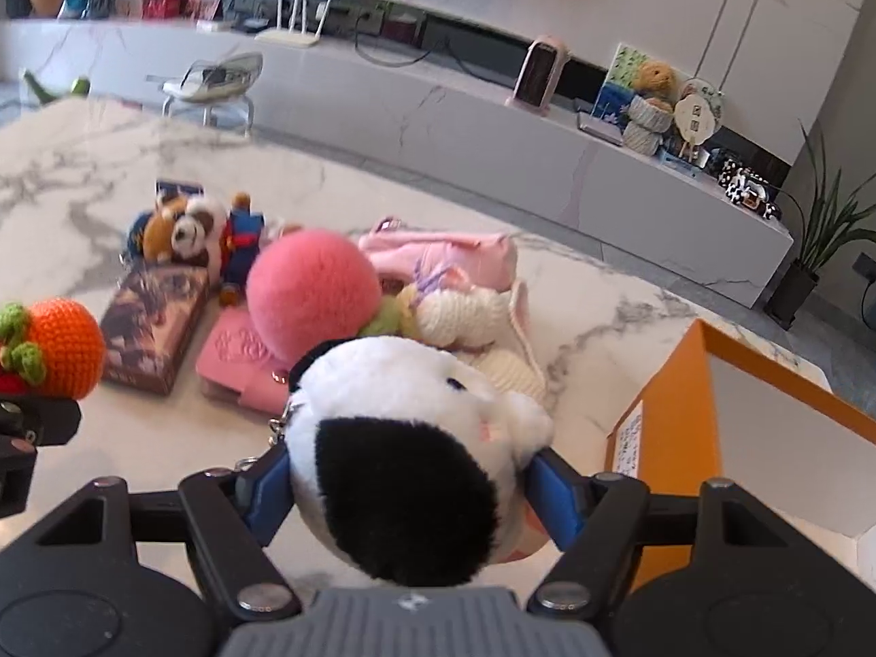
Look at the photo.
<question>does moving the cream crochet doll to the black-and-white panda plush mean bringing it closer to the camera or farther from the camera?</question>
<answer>closer</answer>
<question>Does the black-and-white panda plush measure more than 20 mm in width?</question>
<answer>yep</answer>
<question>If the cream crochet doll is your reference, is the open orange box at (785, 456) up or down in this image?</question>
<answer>down</answer>
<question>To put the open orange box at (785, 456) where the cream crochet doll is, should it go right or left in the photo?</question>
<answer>left</answer>
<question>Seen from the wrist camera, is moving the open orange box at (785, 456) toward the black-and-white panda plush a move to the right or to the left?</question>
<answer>left</answer>
